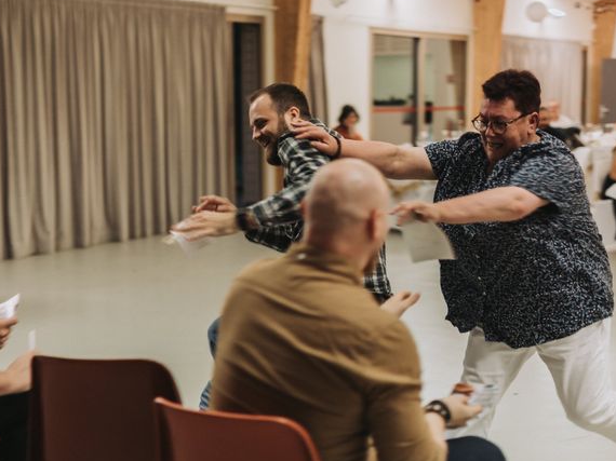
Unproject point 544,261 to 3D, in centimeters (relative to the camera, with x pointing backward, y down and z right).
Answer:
(-265, 9, 70)

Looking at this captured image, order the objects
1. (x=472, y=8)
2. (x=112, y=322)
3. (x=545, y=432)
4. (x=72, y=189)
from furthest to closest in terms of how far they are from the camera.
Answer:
(x=472, y=8) > (x=72, y=189) > (x=112, y=322) > (x=545, y=432)

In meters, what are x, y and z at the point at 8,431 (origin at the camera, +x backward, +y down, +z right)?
(-2.50, 0.56, -0.84)

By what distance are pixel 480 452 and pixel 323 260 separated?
657mm

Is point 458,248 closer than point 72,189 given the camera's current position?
Yes

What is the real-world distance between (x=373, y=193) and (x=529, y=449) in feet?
7.32

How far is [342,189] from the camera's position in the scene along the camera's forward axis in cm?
161

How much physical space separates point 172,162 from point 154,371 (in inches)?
292

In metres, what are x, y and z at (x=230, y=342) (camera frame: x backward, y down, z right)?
(-1.69, 0.21, -0.15)

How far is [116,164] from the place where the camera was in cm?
883

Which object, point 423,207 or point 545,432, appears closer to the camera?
point 423,207

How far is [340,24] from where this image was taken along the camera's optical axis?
37.2ft

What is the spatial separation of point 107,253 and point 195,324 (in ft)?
9.79

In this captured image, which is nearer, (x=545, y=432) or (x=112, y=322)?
(x=545, y=432)

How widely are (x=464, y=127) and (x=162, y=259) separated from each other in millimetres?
6169

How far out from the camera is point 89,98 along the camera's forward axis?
8.53m

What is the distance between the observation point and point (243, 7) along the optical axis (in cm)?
991

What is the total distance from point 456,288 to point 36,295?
428 centimetres

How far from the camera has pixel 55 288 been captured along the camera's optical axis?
6572 mm

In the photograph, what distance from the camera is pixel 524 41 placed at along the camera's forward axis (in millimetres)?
14989

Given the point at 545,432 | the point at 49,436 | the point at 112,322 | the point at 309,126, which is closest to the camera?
the point at 49,436

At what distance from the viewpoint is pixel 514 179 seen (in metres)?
2.51

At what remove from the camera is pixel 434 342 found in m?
5.05
